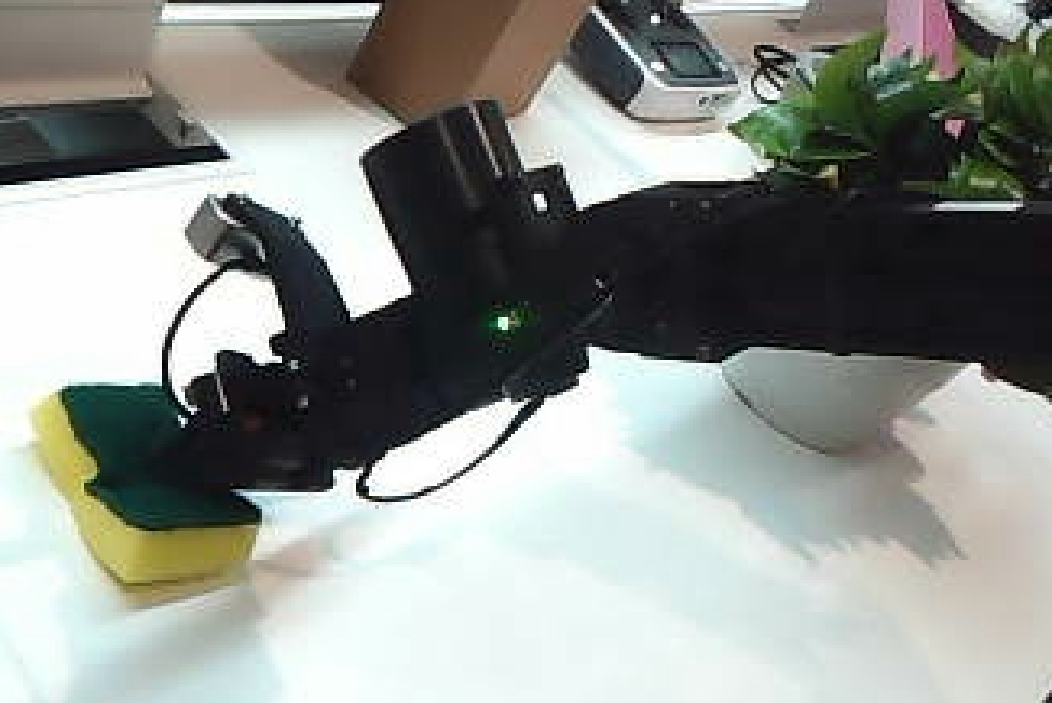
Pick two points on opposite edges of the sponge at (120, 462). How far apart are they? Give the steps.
True span ≈ 10.6 cm
Edges: (62, 389), (209, 574)
Apparent span = √((209 - 62)² + (574 - 389)²) = 236 px
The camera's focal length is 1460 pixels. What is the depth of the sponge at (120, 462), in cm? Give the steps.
Distance from the camera = focal length × true span / apparent span = 1460 × 10.6 / 236 = 65.6 cm
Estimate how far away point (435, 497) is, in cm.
77.6
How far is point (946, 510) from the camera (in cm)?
103.6
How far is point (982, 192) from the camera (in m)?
0.856
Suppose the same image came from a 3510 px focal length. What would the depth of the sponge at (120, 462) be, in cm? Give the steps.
Distance from the camera = focal length × true span / apparent span = 3510 × 10.6 / 236 = 157.7 cm
